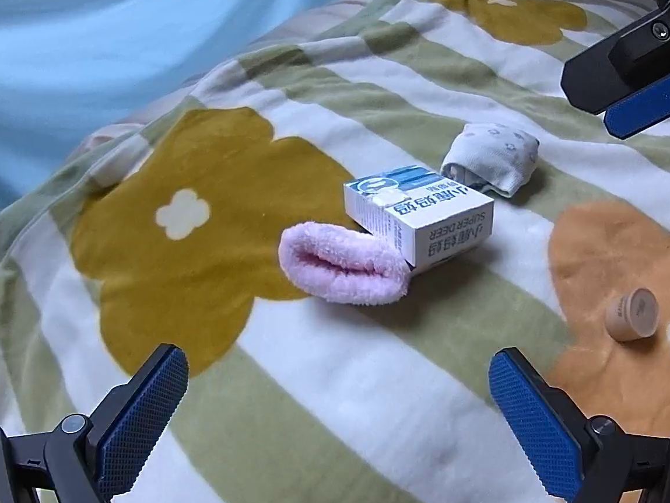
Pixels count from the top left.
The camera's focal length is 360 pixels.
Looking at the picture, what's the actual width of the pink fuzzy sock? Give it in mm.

43

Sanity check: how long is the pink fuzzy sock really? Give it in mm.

78

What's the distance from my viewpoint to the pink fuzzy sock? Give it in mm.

205

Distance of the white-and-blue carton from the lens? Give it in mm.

192

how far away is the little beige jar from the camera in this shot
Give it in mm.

170

